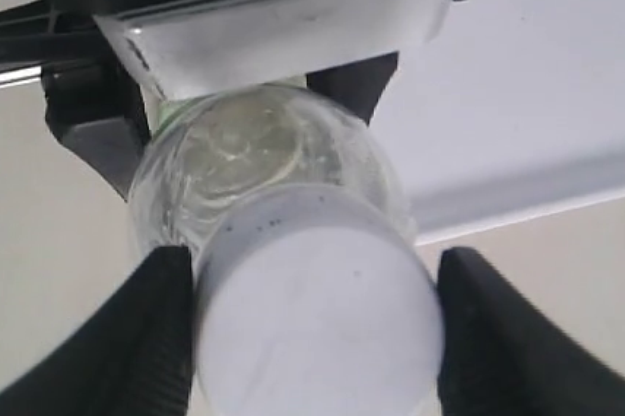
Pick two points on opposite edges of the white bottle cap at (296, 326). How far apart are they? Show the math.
True size ≈ 3.7 cm
Endpoints: (196, 326), (441, 326)
Size in the image = 441 − 196 = 245 px
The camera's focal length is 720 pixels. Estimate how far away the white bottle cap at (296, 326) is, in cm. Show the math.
Depth = focal length × true size / size in the image = 720 × 3.7 / 245 = 10.9 cm
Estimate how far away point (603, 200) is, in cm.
37.4
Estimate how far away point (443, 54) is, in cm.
35.2
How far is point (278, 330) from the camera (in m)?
0.089
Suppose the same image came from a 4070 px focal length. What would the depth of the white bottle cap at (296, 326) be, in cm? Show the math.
Depth = focal length × true size / size in the image = 4070 × 3.7 / 245 = 61.5 cm
